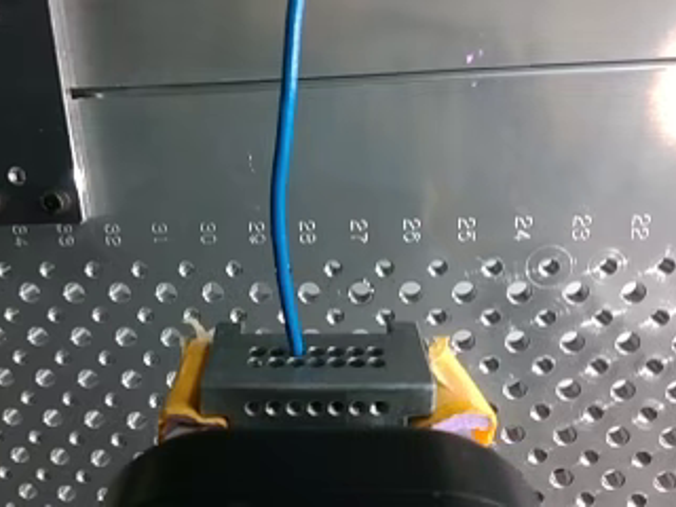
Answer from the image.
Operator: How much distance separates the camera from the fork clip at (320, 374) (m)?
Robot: 0.107 metres.
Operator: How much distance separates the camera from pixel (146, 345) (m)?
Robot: 0.265 metres.
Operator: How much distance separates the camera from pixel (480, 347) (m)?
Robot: 0.251 metres.
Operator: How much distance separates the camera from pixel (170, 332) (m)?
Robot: 0.264 metres.
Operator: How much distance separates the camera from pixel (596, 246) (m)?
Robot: 0.237 metres.
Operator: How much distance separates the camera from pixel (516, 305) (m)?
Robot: 0.245 metres.
